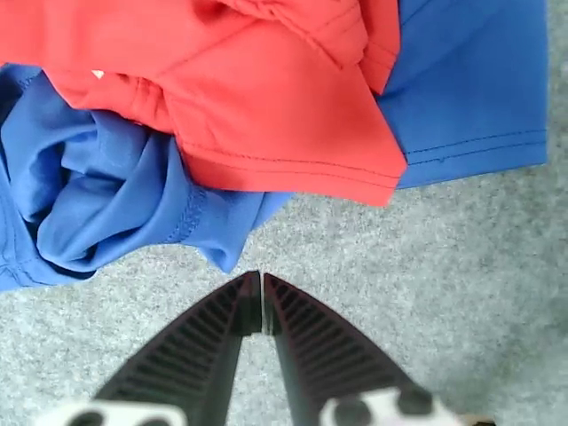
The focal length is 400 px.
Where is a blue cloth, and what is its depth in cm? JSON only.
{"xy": [462, 104], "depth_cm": 19.0}
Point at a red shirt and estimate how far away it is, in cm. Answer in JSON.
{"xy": [259, 83], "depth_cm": 15.2}
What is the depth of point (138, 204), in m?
0.14
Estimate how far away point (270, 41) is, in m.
0.15
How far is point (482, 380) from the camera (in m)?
0.24
